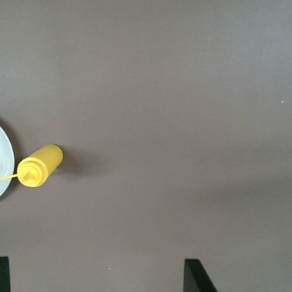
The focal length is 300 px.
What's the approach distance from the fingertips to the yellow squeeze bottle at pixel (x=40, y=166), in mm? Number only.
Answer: 297
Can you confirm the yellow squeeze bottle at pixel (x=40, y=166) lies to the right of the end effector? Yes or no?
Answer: No.
